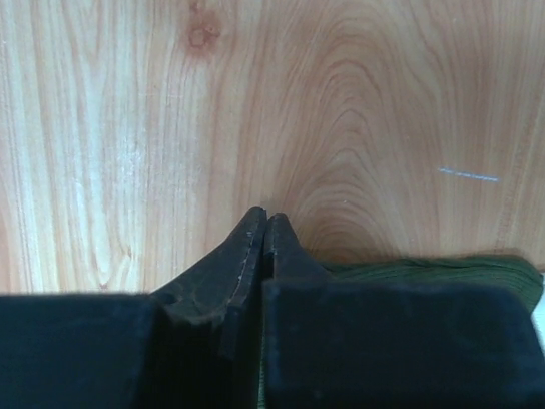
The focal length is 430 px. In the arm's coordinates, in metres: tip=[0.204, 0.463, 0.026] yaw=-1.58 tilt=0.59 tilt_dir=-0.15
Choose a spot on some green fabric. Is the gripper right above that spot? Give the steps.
Green fabric: pixel (502, 271)
Where the gripper would land: (266, 210)
Offset right in the image ≈ 0.090 m
Offset up in the image ≈ -0.026 m
Image right, in the arm's axes = (cos(yaw), sin(yaw)) = (cos(-1.58), sin(-1.58)) = (-0.009, -1.000)
Image up, in the arm's axes = (-sin(yaw), cos(yaw)) = (1.000, -0.009)
Move = offset right × image right + offset up × image up = 0.090 × (-0.009, -1.000) + (-0.026) × (1.000, -0.009) = (-0.027, -0.090) m
New position = tip + move = (0.204, 0.463) + (-0.027, -0.090) = (0.177, 0.373) m
Distance to move = √((-0.027)² + (-0.090)²) = 0.094 m
Lined up (within 0.02 m)? 0.094 ≥ 0.02, so no
